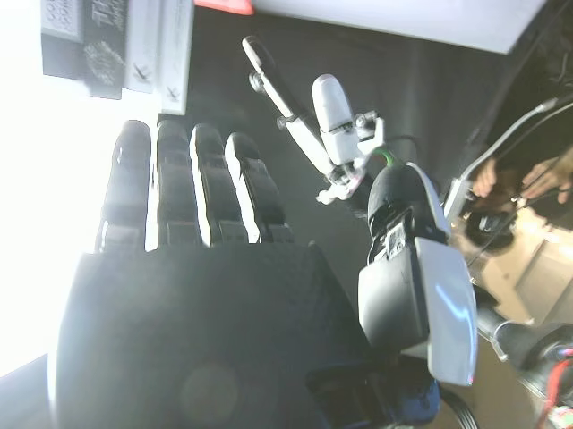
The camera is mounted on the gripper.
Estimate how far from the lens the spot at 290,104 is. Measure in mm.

351 millimeters

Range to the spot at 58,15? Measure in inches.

7 inches

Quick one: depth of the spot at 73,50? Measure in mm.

198 millimeters

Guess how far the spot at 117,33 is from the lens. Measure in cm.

22 centimeters

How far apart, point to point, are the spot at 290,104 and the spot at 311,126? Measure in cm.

4 centimeters

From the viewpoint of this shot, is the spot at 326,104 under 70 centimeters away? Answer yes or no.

yes

